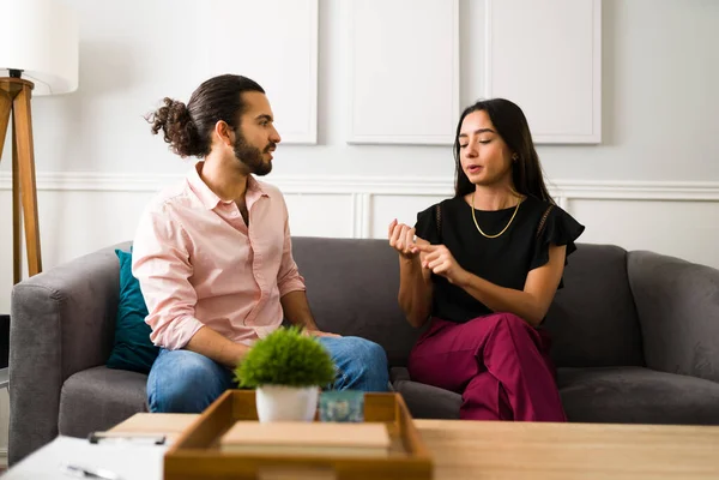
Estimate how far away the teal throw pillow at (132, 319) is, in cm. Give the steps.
Edges: (130, 251), (121, 369)
Physical size ≈ 33.6 cm
Size in pixels = √((130 − 121)² + (369 − 251)²) = 118 px
Focal length ≈ 730 px
Distance from the camera = focal length × physical size / size in pixels = 730 × 33.6 / 118 = 207.9 cm
